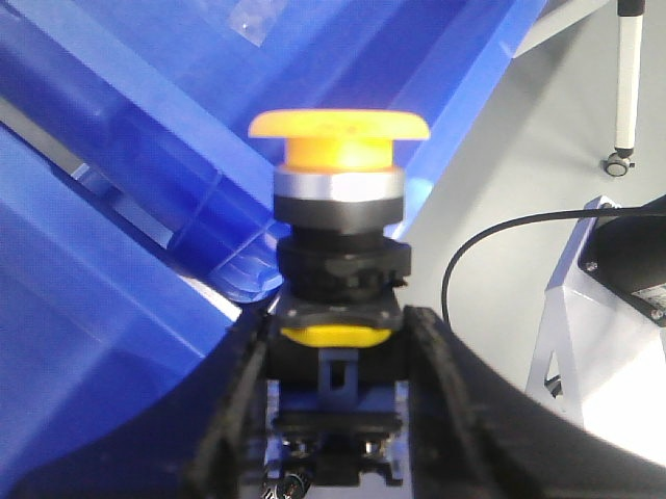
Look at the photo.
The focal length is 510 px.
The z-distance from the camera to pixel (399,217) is 10.9 cm.
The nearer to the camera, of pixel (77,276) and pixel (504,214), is pixel (77,276).
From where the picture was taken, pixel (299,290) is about 11.0 cm away.
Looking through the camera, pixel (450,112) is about 23.2 cm away.
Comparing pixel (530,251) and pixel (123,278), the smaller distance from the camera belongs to pixel (123,278).
